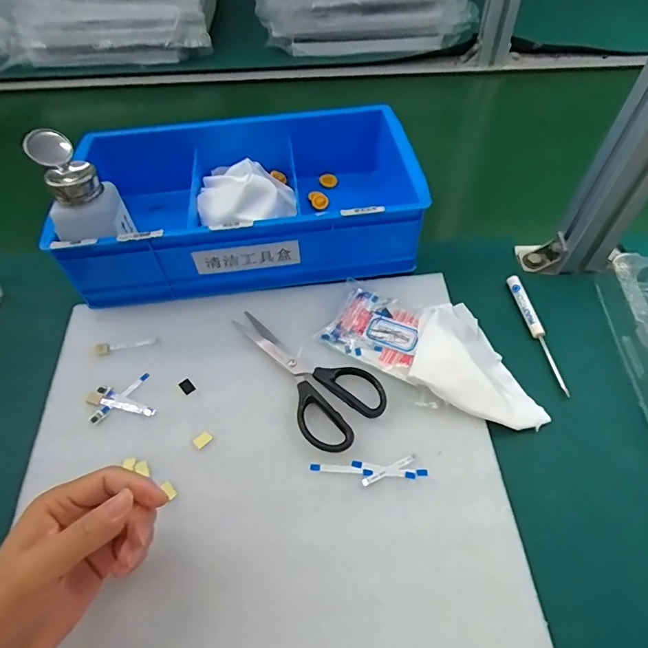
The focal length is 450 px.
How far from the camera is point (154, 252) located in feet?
1.329

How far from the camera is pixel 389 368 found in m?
0.393

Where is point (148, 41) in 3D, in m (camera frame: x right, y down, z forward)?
(-0.295, -0.475, 0.756)

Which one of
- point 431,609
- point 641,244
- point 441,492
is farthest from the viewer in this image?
point 641,244

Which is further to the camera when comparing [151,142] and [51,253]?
[151,142]

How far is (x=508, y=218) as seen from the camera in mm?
871

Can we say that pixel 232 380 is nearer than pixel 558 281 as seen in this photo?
Yes

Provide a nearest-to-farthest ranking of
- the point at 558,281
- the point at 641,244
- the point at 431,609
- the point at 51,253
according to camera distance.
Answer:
the point at 431,609, the point at 51,253, the point at 558,281, the point at 641,244

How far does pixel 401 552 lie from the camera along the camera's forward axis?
32.4 centimetres

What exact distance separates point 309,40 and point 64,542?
0.770m

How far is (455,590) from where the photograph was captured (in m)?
0.307

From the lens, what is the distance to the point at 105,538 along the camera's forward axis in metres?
0.257

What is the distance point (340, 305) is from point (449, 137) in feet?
1.765

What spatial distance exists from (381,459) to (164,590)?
0.182 m

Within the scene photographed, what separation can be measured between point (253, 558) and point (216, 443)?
0.304ft

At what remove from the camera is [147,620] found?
0.309 m

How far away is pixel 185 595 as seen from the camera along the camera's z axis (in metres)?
0.316

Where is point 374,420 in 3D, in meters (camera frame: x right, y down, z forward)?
(0.042, 0.080, 0.371)

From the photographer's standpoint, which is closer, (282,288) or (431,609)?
(431,609)

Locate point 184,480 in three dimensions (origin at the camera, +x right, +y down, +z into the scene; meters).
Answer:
(-0.111, 0.124, 0.356)

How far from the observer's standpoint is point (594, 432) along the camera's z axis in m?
0.373

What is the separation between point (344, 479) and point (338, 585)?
0.071 metres

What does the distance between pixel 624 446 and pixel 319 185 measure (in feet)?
1.348
